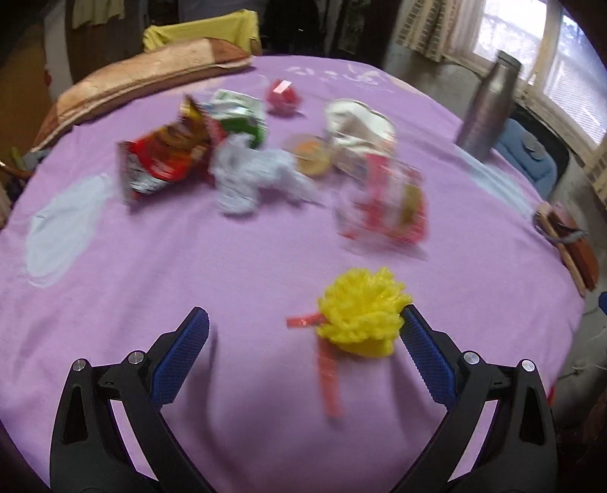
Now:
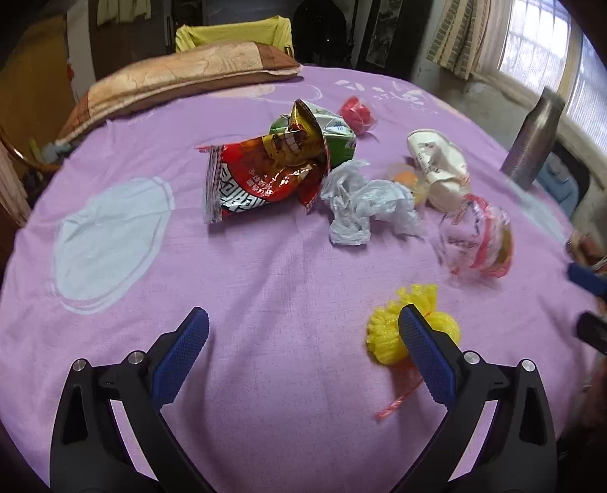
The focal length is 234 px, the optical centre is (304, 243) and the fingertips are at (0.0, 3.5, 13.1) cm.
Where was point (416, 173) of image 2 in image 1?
[320, 141]
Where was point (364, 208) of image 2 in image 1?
[244, 177]
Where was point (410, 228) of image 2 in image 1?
[300, 194]
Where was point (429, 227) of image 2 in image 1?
[329, 192]
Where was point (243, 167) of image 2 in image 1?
[146, 155]
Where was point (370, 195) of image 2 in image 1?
[252, 165]
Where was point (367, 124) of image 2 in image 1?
[292, 104]
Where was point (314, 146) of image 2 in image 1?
[202, 129]
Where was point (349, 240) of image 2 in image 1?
[231, 209]
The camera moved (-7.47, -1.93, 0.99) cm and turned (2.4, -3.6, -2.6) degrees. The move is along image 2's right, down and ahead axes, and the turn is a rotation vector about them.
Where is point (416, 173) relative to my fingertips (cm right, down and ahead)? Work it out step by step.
Same point in image 1: (320, 141)
Lens distortion: too large to triangulate
Estimated depth: about 19.6 cm
Right of the camera: about 10.6 cm
Down from the camera: about -6.7 cm
Offset = (right, down, depth) - fingertips = (10.6, -6.7, 19.6) - (0.0, 3.5, 13.1) = (10.6, -10.2, 6.5) cm
Would the fingertips close on that exact spot? no
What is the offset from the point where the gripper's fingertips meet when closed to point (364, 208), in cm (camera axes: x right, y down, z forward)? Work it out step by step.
Same point in image 1: (244, 177)
Lens distortion: small
Without the rotation = (244, 177) rotated by (-2.4, 3.6, 2.6) degrees = (263, 186)
Disparity in x = 263 - 364 = -101 px
Pixels from centre = 263 - 304 = -41 px
Depth = (focal length * move right - pixels from centre * move ahead) / disparity = (234 * (-7.47) - (-41) * 0.99) / (-101) = (-1747.98 - (-40.59)) / (-101) = -1707.39 / (-101) = 16.9 cm
Right of the camera: about 4.4 cm
Down from the camera: about -2.7 cm
Offset = (right, down, depth) - fingertips = (4.4, -2.7, 16.9) - (0.0, 3.5, 13.1) = (4.4, -6.2, 3.8) cm
Would the fingertips close on that exact spot? no
